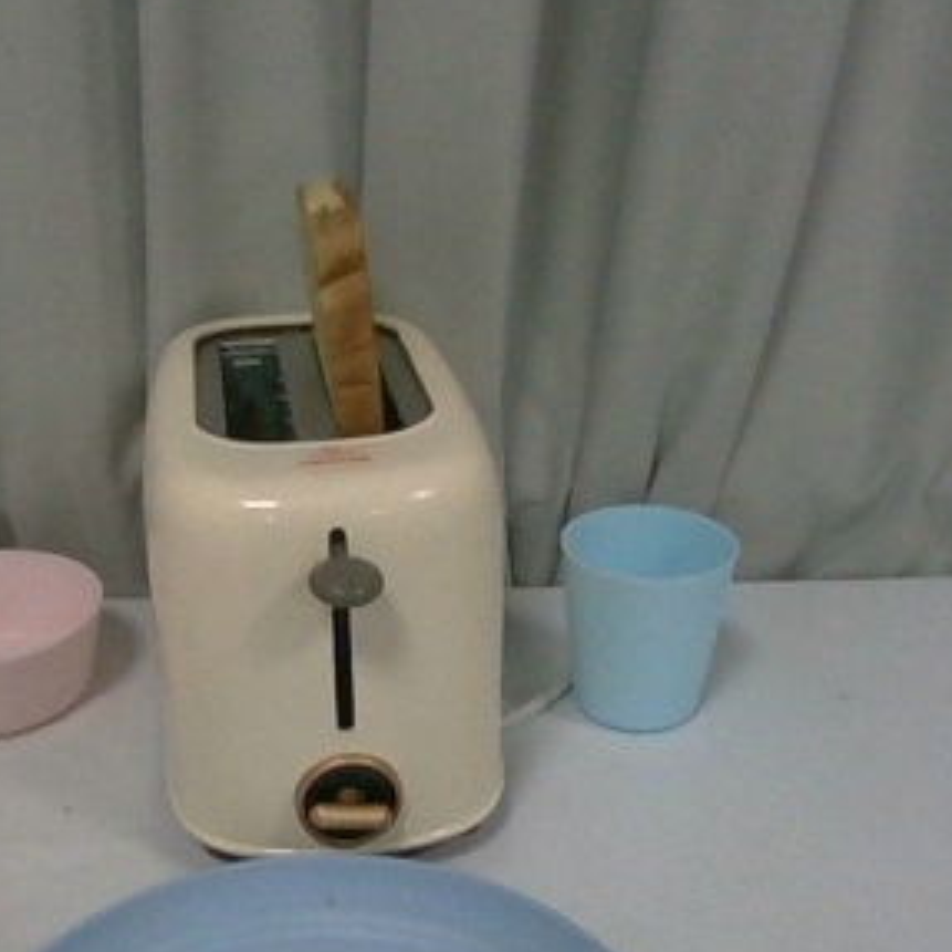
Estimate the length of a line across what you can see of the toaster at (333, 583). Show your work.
Actual span ≈ 12.9 cm
Opposite edges: (153, 594), (507, 574)
Apparent span = √((507 − 153)² + (594 − 574)²) = 355 px
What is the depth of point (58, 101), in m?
0.567
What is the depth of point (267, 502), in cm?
44.7
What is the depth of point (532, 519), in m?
0.698
